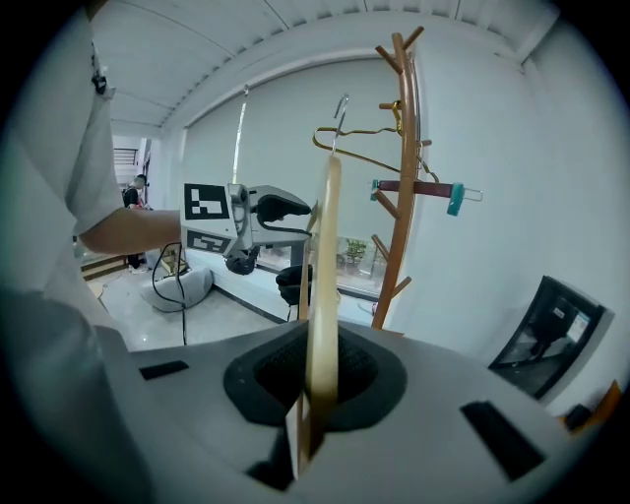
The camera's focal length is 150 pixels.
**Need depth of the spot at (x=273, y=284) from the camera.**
That's 55.0 in.

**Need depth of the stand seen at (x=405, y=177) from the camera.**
That's 10.9 in.

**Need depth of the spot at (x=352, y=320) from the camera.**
That's 42.2 in.

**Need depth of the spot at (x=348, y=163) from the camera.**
That's 39.4 in.

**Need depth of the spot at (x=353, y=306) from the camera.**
That's 47.4 in.

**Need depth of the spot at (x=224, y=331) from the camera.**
That's 46.3 in.

